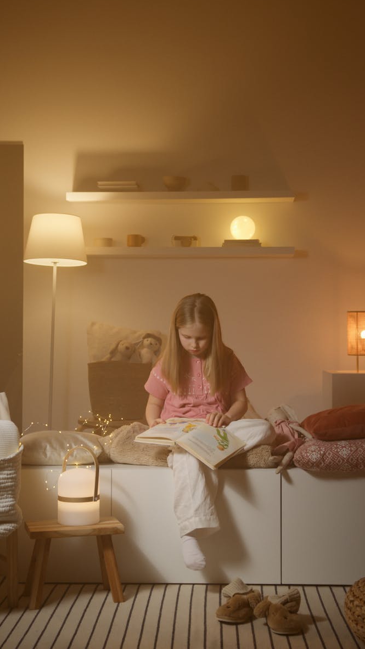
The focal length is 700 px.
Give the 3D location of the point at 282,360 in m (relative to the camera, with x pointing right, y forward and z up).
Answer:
(0.54, 3.81, -0.20)

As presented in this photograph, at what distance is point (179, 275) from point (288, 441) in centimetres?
170

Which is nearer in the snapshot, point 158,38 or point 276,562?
point 276,562

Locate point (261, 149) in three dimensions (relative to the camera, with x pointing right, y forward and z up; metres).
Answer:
(0.43, 3.80, 0.94)

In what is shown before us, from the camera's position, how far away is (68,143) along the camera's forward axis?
3.87 meters

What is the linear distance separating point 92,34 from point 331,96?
1337 mm

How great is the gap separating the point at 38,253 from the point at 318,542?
2005 mm

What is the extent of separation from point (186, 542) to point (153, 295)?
78.9 inches

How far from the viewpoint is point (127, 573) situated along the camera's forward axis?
2.13 metres

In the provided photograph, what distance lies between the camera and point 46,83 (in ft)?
12.7

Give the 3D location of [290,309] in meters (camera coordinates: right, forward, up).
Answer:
(0.58, 3.81, 0.08)

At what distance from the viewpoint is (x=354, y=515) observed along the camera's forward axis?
2.10m

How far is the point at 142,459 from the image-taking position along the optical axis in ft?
7.21

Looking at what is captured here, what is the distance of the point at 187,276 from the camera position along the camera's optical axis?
3.83 m

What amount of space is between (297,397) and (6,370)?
1.60 metres

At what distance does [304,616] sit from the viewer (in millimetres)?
1855

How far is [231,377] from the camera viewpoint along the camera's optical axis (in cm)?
251

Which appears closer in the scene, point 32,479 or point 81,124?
point 32,479

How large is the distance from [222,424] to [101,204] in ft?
6.35

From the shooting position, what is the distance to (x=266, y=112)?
12.5 feet

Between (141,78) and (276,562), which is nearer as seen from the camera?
(276,562)
